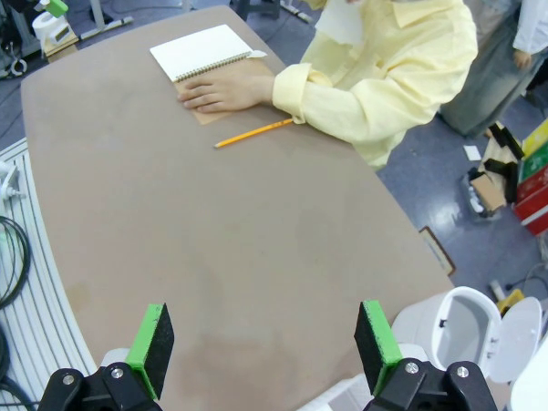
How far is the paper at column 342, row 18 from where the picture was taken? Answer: 63.3 cm
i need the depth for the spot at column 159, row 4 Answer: 215.6 cm
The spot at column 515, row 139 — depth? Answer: 207.2 cm
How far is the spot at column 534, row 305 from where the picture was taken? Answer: 31.7 cm
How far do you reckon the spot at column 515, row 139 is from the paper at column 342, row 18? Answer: 226.2 cm
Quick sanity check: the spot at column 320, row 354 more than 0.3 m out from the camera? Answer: yes
